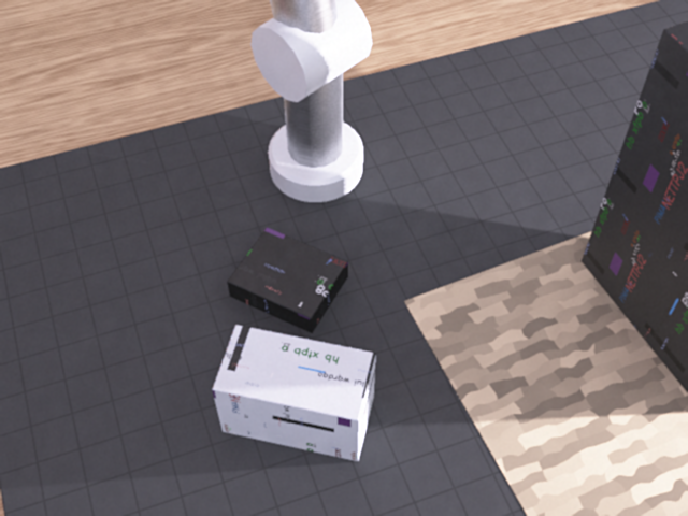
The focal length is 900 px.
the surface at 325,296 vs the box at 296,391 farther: surface at 325,296
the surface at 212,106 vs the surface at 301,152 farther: surface at 212,106
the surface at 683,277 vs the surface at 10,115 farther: surface at 10,115
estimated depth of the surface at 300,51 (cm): 79.7
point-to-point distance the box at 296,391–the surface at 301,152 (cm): 29.1
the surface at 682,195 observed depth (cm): 72.4
